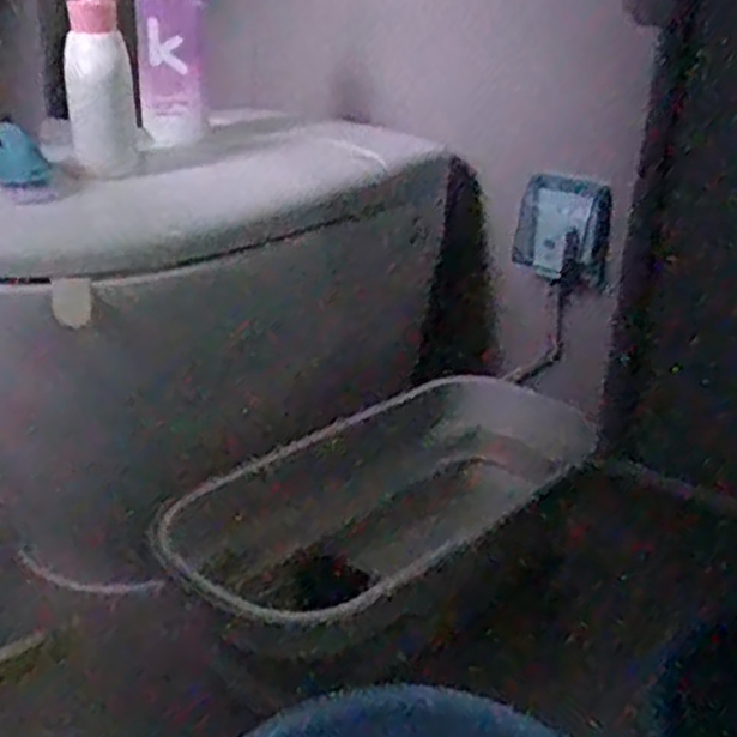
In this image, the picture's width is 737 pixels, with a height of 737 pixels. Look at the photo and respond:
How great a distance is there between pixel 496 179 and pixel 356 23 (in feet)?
1.079

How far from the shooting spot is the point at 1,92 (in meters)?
1.526

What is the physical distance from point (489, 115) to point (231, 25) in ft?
1.963

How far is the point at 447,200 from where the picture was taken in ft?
4.505

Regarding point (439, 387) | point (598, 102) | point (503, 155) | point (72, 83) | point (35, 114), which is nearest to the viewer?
point (72, 83)

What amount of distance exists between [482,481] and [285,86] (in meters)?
0.826

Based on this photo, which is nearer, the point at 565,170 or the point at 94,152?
the point at 94,152

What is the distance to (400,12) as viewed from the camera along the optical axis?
4.478ft

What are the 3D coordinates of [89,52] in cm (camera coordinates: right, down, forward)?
(-28.5, -32.3, 97.2)

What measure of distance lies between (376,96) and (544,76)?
1.370 feet

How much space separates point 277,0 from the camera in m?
1.564

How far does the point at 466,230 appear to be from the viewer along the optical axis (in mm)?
1422

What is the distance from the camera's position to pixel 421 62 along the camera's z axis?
4.590ft

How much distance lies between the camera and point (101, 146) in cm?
104.1

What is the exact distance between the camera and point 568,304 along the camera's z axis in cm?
139.0

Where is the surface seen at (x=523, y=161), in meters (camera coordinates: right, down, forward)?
(0.221, -0.297, 1.350)

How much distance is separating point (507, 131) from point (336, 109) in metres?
0.404

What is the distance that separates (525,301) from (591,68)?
41.6cm

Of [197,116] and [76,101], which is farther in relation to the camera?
[197,116]

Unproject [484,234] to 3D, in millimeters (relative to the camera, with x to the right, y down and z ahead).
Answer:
(178, -205, 1447)

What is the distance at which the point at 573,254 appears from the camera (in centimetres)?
133.5

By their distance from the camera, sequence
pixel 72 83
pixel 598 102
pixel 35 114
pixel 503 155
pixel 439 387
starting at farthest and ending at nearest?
pixel 35 114, pixel 503 155, pixel 439 387, pixel 598 102, pixel 72 83

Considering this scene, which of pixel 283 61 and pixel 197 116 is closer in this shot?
pixel 197 116
